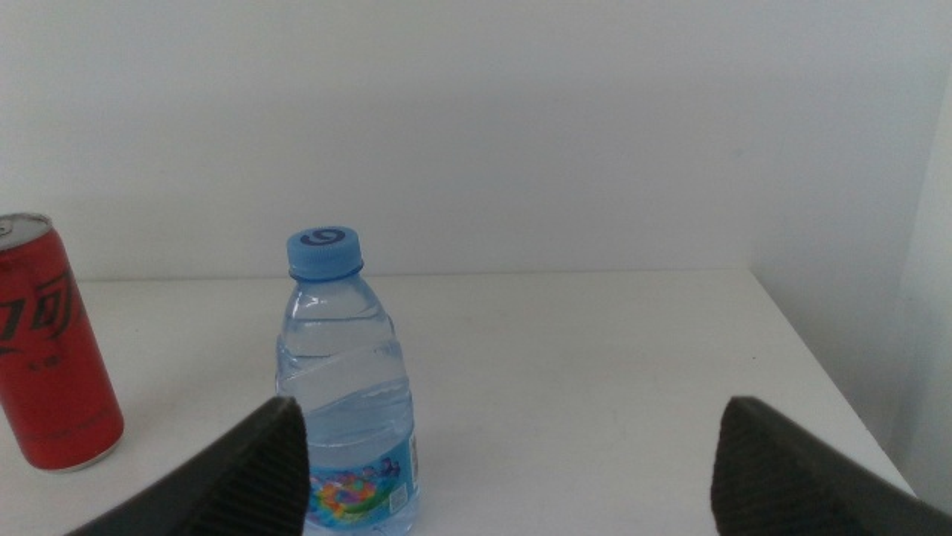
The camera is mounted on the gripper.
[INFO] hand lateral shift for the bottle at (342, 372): Left by 67 mm
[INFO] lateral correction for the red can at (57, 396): Left
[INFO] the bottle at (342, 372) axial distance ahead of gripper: 172 mm
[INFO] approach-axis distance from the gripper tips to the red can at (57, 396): 241 mm
